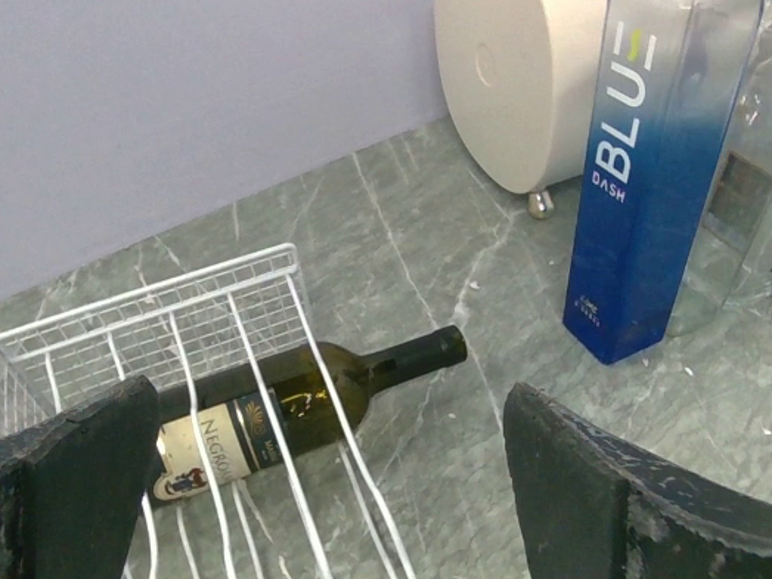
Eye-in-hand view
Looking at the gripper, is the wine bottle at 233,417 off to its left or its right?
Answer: It's left for the wine bottle at 233,417.
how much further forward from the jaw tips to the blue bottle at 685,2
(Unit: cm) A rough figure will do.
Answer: Around 24 centimetres forward.
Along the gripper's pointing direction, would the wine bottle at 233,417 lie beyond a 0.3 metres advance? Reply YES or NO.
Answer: NO
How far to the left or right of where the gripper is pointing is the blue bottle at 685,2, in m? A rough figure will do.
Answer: Roughly 0.17 metres right.
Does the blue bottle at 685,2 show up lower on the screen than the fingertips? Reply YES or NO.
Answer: NO.
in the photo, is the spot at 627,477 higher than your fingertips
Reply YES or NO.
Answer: NO.
